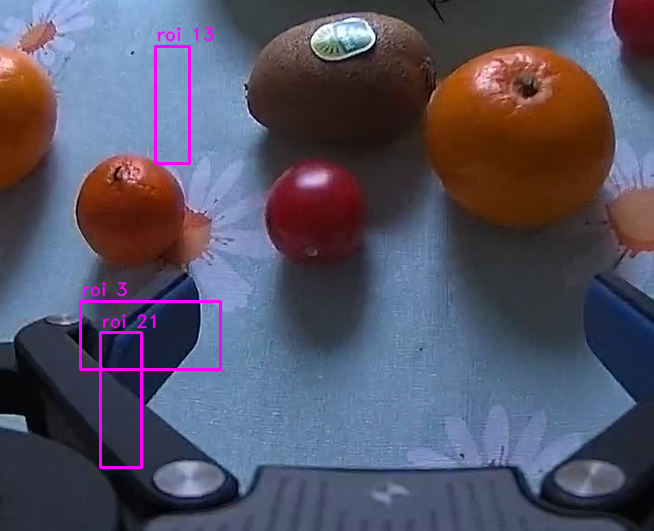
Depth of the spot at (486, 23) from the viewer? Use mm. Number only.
261
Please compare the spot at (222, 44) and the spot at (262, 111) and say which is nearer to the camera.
spot at (262, 111)
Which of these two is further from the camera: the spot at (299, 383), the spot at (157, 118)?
spot at (157, 118)
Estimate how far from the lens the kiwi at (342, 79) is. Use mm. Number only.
215
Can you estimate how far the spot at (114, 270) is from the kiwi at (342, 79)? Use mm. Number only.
102
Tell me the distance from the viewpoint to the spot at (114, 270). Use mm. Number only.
230
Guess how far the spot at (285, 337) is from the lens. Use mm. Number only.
209
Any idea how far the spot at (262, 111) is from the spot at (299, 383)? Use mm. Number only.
95
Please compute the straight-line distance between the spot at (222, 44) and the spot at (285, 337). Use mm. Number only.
141
